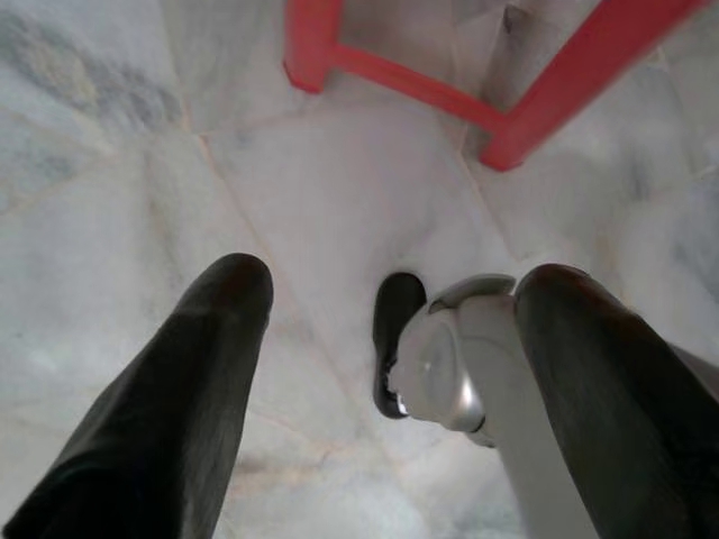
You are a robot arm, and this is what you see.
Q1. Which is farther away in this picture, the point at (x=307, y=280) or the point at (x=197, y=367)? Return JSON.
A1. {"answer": "point at (x=307, y=280)"}

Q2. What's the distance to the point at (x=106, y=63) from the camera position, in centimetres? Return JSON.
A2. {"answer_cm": 57.4}

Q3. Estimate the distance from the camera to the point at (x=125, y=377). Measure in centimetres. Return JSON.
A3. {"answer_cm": 6.2}

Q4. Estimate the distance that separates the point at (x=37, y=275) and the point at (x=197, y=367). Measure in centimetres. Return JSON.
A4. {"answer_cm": 65.7}

